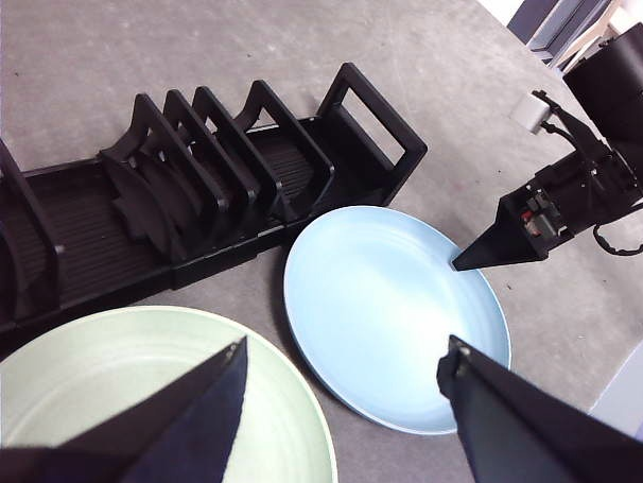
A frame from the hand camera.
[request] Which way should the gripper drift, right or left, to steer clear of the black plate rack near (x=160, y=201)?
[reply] Right.
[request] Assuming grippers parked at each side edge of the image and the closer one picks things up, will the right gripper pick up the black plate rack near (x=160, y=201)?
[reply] No.
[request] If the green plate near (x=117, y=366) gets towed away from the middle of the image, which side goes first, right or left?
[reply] Left.
